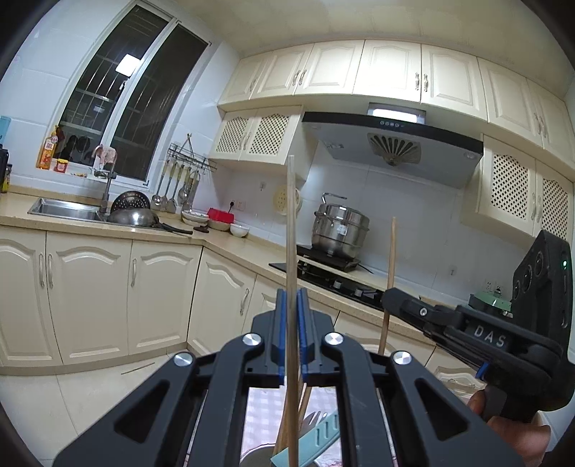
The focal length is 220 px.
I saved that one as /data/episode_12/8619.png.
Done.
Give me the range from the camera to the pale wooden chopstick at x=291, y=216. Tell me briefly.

15 cm from the camera.

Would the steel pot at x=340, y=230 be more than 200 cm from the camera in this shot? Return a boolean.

False

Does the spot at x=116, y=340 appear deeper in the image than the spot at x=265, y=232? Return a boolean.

False

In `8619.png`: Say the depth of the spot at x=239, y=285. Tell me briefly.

Around 103 cm.

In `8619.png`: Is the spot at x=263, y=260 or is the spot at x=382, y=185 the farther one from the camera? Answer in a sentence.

The more distant is the spot at x=382, y=185.

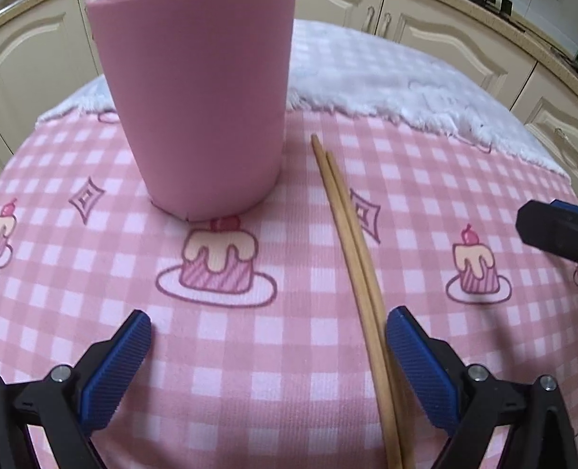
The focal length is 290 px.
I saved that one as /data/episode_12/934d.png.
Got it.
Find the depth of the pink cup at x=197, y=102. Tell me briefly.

Roughly 9 cm.

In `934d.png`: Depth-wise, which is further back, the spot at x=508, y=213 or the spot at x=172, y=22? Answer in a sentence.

The spot at x=508, y=213 is the farther one.

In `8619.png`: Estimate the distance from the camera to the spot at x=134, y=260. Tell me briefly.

Close to 83 cm.

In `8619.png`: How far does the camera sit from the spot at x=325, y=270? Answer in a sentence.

I'd estimate 97 cm.

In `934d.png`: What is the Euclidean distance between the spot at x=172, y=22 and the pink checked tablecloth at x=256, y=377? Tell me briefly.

Straight line: 13 cm.

